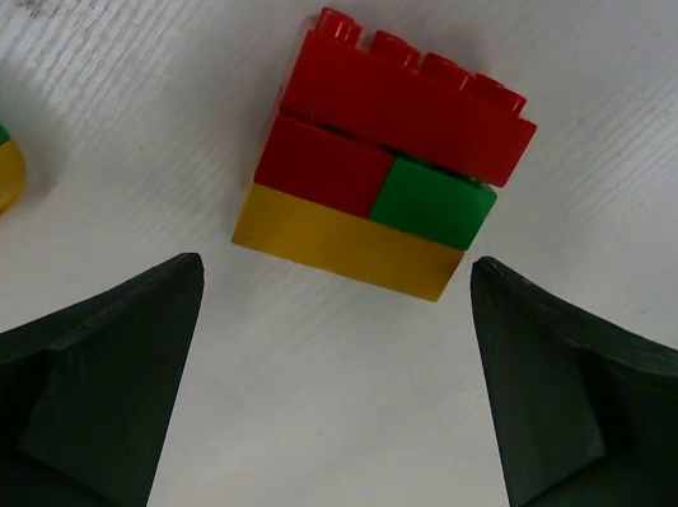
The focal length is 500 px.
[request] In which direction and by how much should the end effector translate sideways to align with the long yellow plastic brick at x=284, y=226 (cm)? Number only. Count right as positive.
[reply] -1.2
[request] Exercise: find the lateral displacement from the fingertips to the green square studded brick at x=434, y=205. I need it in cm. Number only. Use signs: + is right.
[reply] 2.8
